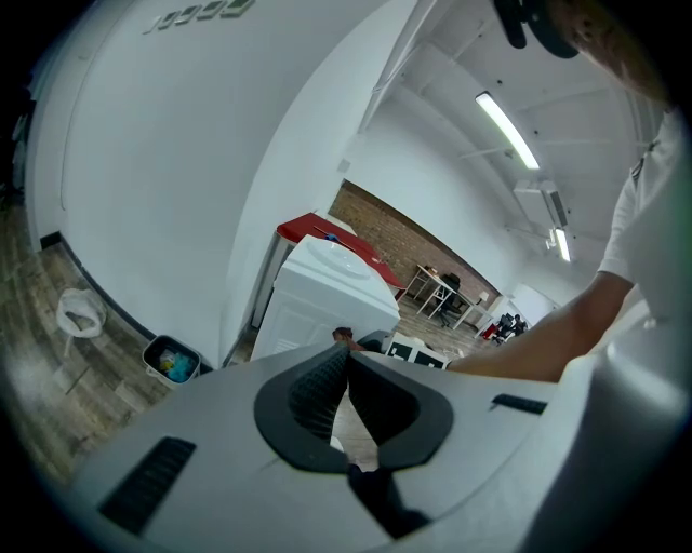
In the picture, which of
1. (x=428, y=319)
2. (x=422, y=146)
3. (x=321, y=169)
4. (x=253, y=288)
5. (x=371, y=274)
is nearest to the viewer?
(x=371, y=274)

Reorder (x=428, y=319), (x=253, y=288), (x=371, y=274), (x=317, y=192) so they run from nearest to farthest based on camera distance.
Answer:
(x=371, y=274) < (x=253, y=288) < (x=317, y=192) < (x=428, y=319)

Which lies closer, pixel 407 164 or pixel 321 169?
pixel 321 169

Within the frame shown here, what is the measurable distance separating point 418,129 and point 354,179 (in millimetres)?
1475

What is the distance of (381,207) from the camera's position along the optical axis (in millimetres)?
2716

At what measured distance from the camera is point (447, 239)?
2908mm

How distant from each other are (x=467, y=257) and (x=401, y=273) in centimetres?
157.1

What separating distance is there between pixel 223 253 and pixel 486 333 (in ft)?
18.72

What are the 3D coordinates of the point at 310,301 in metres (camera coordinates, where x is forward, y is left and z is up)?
(0.308, 0.069, -0.057)

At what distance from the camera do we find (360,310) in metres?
0.33

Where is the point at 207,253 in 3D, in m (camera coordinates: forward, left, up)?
(0.370, 0.386, 0.053)

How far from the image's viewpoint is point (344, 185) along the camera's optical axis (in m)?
2.54

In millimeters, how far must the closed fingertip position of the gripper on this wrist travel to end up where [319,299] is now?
207

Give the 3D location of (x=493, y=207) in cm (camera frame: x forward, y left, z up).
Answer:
(265.9, -315.8, 139.1)

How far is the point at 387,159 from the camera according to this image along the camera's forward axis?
2292 millimetres

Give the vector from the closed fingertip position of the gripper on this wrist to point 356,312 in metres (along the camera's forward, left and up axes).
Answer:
(0.217, -0.012, -0.029)

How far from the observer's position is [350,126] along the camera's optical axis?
46.65 inches

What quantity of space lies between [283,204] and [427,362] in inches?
29.01

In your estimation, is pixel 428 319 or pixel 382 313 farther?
pixel 428 319

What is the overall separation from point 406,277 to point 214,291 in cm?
332.4

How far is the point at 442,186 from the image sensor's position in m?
2.49

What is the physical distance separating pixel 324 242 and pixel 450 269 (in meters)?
3.72

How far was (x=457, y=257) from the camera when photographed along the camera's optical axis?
124.68 inches

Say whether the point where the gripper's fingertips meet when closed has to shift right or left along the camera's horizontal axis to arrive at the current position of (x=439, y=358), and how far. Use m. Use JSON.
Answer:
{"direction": "right", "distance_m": 0.118}

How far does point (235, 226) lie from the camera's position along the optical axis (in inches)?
13.92

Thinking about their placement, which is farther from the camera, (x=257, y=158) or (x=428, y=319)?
(x=428, y=319)

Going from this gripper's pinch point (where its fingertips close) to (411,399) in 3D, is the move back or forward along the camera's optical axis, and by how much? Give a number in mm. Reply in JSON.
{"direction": "back", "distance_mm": 59}
